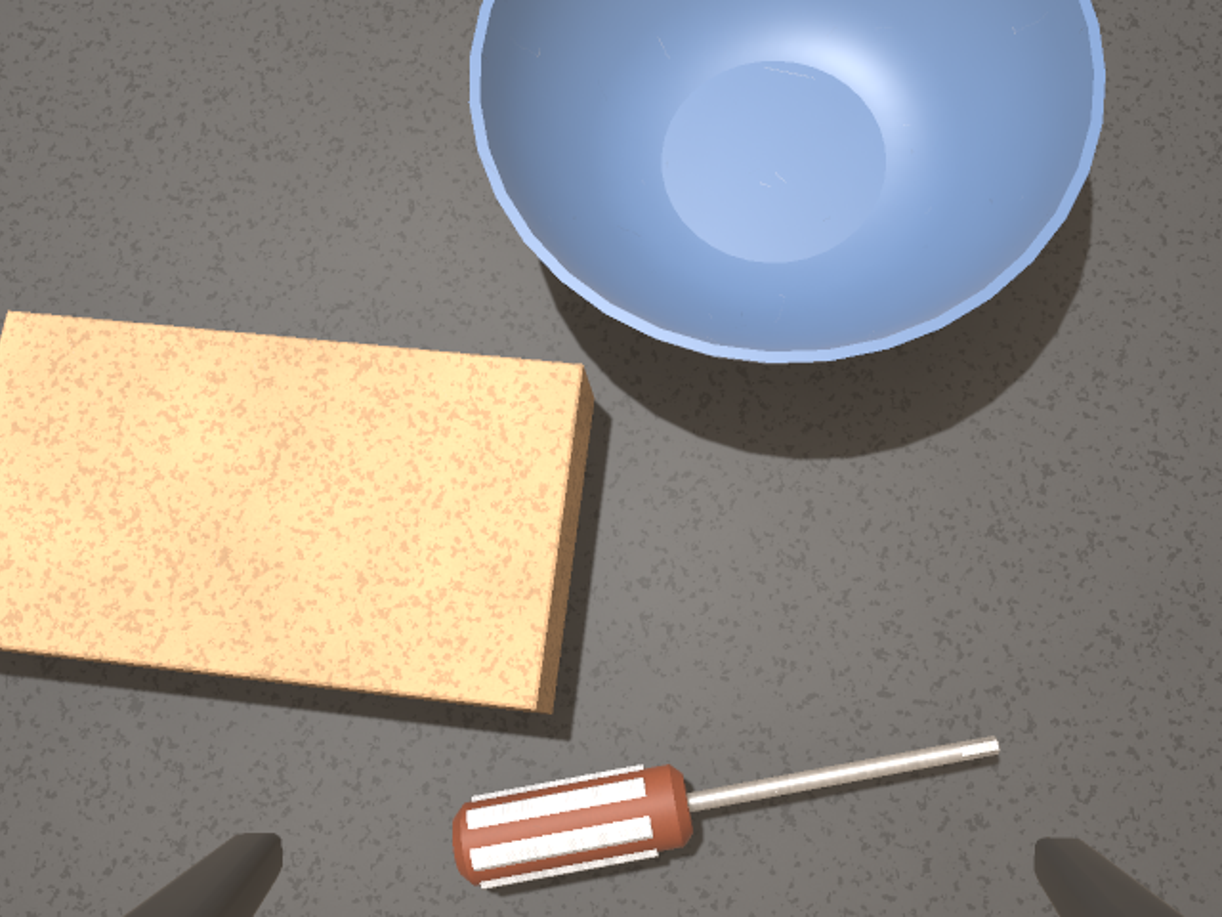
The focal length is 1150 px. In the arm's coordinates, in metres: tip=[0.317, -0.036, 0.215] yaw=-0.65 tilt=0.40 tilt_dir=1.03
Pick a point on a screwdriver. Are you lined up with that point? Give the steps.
Screwdriver: at (631, 814)
Going straight down, the gripper lands at: (689, 801)
Error right in the image ≈ -0.014 m
Error up in the image ≈ -0.003 m
Image right, in the arm's axes = (cos(yaw), sin(yaw)) = (cos(-0.65), sin(-0.65)) = (0.796, -0.605)
Image up, in the arm's axes = (-sin(yaw), cos(yaw)) = (0.605, 0.796)
Move = error right × image right + error up × image up = -0.014 × (0.796, -0.605) + (-0.003) × (0.605, 0.796) = (-0.013, 0.006) m
Target = tip + move = (0.317, -0.036) + (-0.013, 0.006) = (0.304, -0.030) m
Length of the move = √((-0.013)² + 0.006²) = 0.014 m
Lined up (within 0.02 m)? 0.014 < 0.02, so yes
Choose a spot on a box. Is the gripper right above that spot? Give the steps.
Box: at (270, 511)
Going straight down, the gripper lands at: (689, 801)
Error right in the image ≈ -0.110 m
Error up in the image ≈ 0.074 m
Image right, in the arm's axes = (cos(yaw), sin(yaw)) = (cos(-0.65), sin(-0.65)) = (0.796, -0.605)
Image up, in the arm's axes = (-sin(yaw), cos(yaw)) = (0.605, 0.796)
Move = error right × image right + error up × image up = -0.110 × (0.796, -0.605) + 0.074 × (0.605, 0.796) = (-0.043, 0.125) m
Target = tip + move = (0.317, -0.036) + (-0.043, 0.125) = (0.274, 0.089) m
Length of the move = √((-0.043)² + 0.125²) = 0.132 m
Lined up (within 0.02 m)? 0.132 ≥ 0.02, so no
